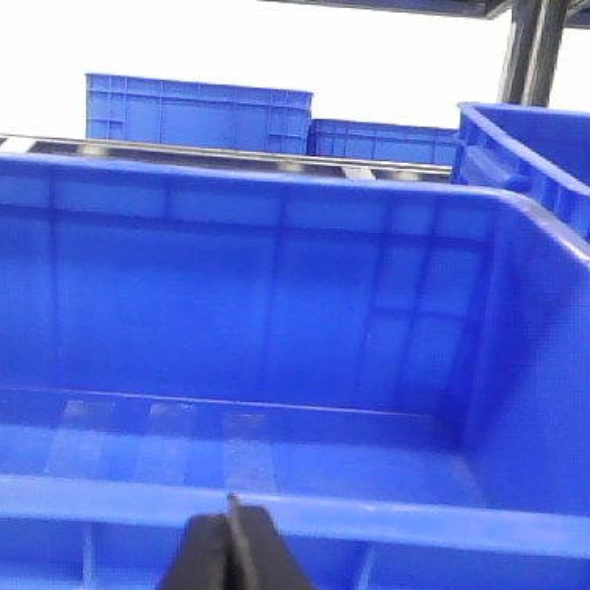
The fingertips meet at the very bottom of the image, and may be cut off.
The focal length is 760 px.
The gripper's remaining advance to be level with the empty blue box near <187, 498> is 2.4 inches.
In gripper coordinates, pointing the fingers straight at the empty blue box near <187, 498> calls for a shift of 0.4 inches left and 1.0 inches down.
